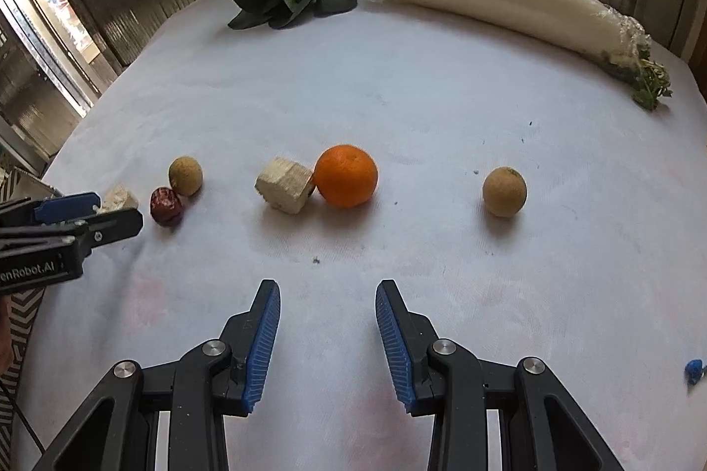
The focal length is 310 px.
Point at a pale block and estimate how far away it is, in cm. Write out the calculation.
Location: (284, 185)
Edge pixels: (262, 169), (307, 199)
Size in pixels = √((307 - 262)² + (199 - 169)²) = 54 px
Actual size ≈ 2.8 cm
Depth = focal length × actual size / size in pixels = 310 × 2.8 / 54 = 16.1 cm
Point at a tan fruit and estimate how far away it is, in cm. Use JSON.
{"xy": [504, 191], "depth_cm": 12.7}
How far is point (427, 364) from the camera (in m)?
0.072
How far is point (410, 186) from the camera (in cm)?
15.9
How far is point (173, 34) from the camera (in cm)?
36.7
